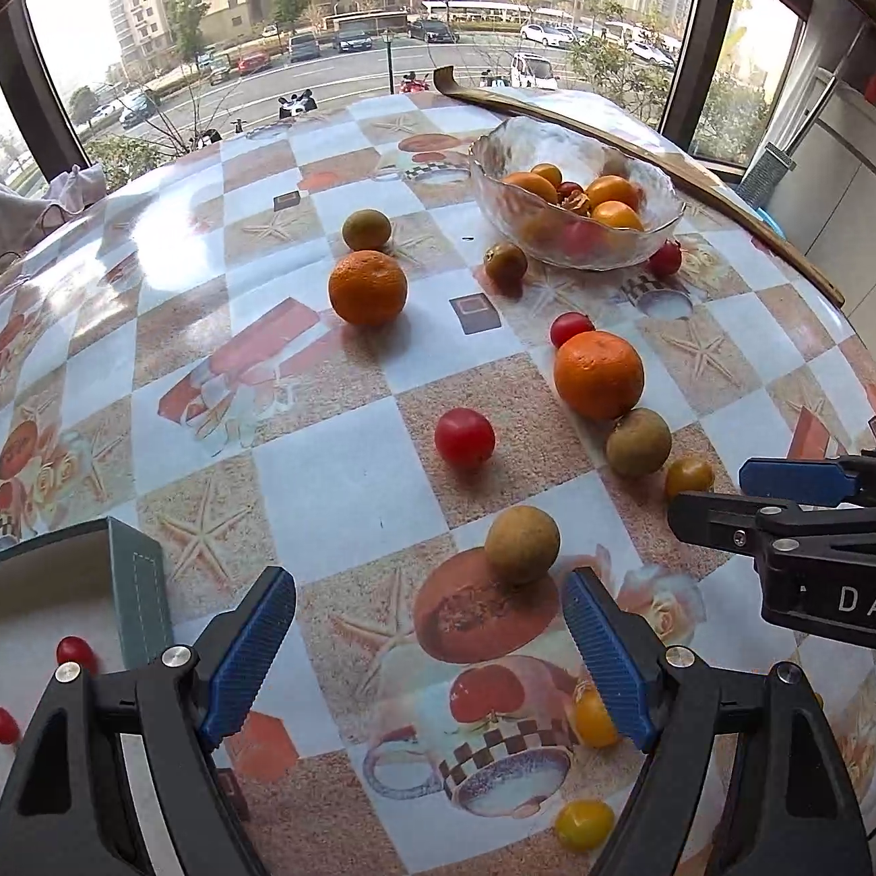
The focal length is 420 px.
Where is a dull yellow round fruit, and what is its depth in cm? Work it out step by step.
Location: (523, 536)
Opposite edges: (503, 582), (539, 510)
Apparent span = sqrt((539 - 503)**2 + (582 - 510)**2) = 80 px
Real span ~ 2.7 cm
Depth = focal length * real span / apparent span = 420 * 2.7 / 80 = 14.2 cm
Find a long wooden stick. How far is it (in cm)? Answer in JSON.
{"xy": [687, 174], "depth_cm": 24.9}
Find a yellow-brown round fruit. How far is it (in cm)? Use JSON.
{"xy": [639, 445], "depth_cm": 14.3}
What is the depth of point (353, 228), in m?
0.20
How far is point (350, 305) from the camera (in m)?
0.17
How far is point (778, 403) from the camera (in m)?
0.17
